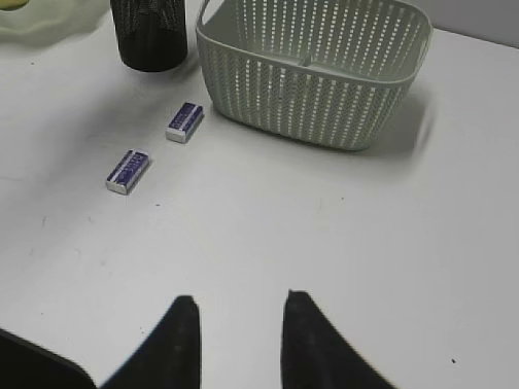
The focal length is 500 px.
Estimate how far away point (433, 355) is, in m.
0.36
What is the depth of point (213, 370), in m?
0.35
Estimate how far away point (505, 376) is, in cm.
35.7
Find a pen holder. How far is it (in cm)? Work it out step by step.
Pixel: (148, 36)
Opposite edges: (116, 37), (185, 33)
Size in the image = √((185 − 116)² + (37 − 33)²) = 69 px
Actual size ≈ 7.4 cm
Distance = focal length × actual size ÷ size in the image = 500 × 7.4 ÷ 69 = 53.6 cm
